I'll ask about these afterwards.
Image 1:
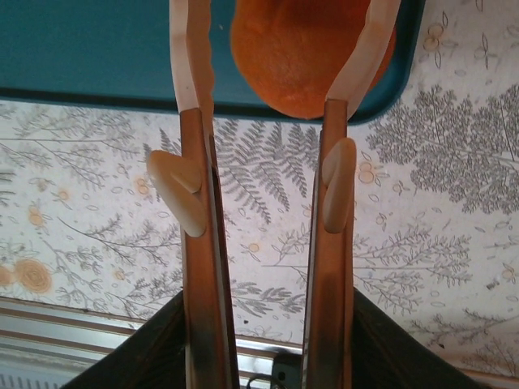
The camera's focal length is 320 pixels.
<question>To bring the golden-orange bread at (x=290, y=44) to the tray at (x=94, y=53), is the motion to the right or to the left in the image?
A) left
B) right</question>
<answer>A) left</answer>
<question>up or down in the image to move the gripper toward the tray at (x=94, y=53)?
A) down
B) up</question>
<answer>B) up</answer>
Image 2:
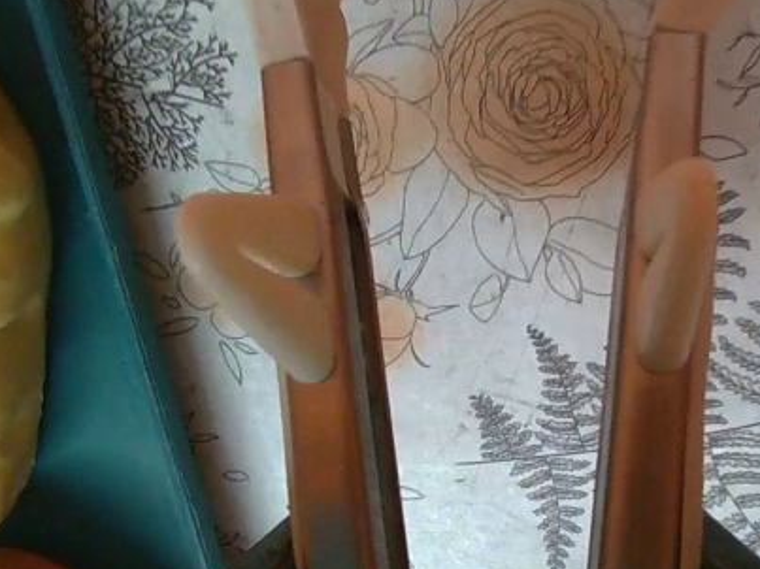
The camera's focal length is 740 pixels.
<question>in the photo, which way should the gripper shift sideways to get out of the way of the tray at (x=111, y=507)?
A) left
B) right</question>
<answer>B) right</answer>
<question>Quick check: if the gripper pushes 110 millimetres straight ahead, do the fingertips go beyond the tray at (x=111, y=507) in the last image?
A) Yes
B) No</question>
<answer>A) Yes</answer>
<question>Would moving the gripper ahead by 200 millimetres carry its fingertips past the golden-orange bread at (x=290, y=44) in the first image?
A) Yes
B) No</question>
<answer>A) Yes</answer>
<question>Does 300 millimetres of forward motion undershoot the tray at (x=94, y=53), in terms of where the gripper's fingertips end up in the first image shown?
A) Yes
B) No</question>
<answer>B) No</answer>
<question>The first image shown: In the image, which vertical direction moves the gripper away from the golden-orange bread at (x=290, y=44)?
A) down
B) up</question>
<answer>A) down</answer>
